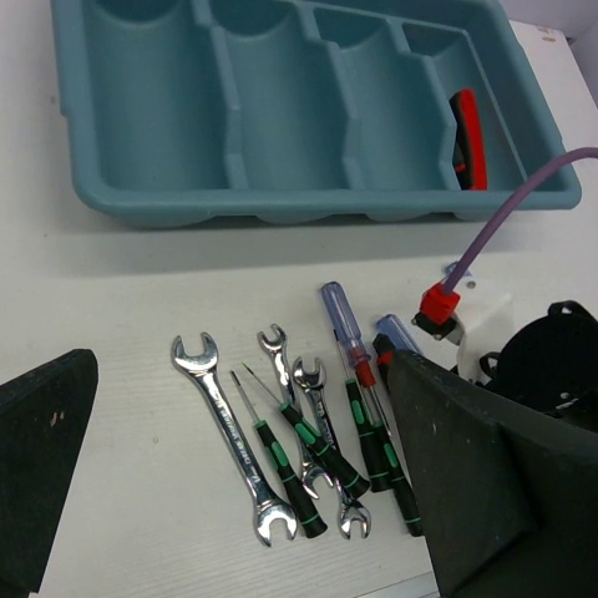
Scanning the photo bottom row first and moving up, which gets encountered earlier, the screwdriver seen at (x=310, y=520) or the long wrench seen at (x=199, y=368)? the screwdriver
An arrow drawn on the photo from the long wrench seen at (x=199, y=368) to the screwdriver seen at (x=310, y=520) points which way horizontally, left or right? right
Tapping the screwdriver seen at (x=310, y=520) on its left side as the camera sees it: will that move the screwdriver seen at (x=310, y=520) away from the long wrench seen at (x=199, y=368)? yes
